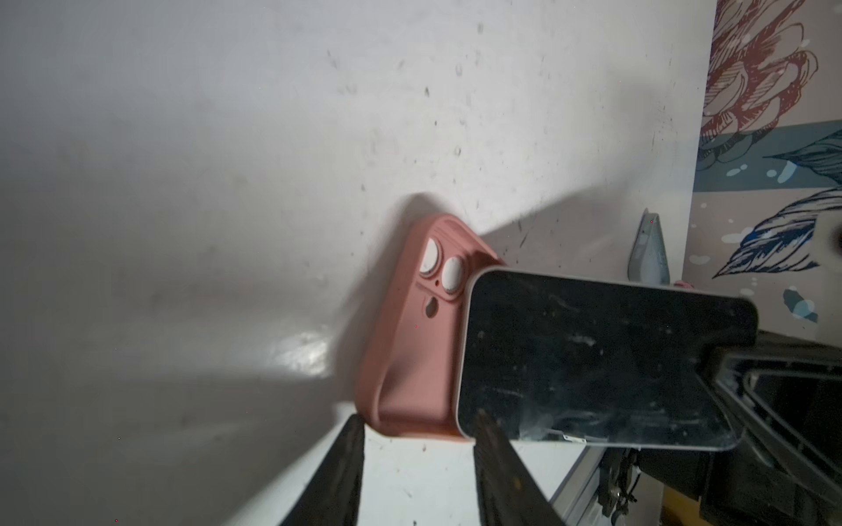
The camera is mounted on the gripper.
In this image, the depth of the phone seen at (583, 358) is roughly 13.1 cm.
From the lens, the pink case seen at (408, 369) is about 11.2 cm away.
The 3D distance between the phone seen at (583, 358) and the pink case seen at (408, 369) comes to 7.9 cm.
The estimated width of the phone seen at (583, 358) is 6.8 cm.
